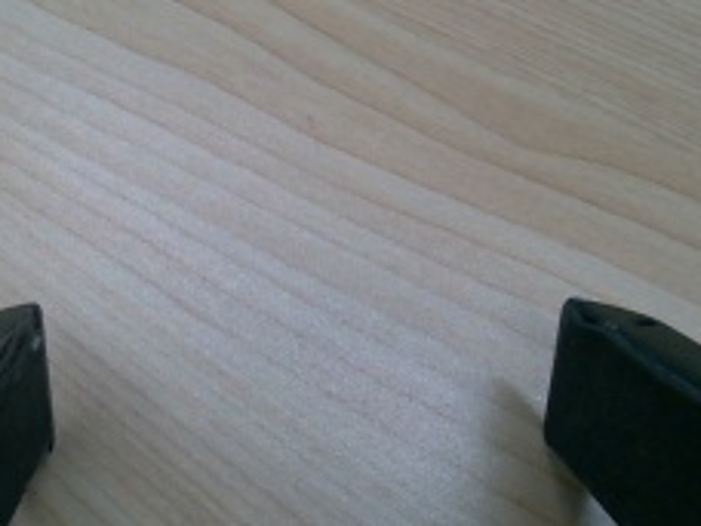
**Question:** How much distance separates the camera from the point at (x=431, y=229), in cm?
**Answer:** 12.8 centimetres

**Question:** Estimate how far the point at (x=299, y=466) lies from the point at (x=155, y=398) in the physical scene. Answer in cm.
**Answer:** 2.5 centimetres

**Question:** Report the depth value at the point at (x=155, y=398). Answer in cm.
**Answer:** 10.3 centimetres

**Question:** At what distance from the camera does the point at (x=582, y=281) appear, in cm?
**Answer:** 12.7 centimetres

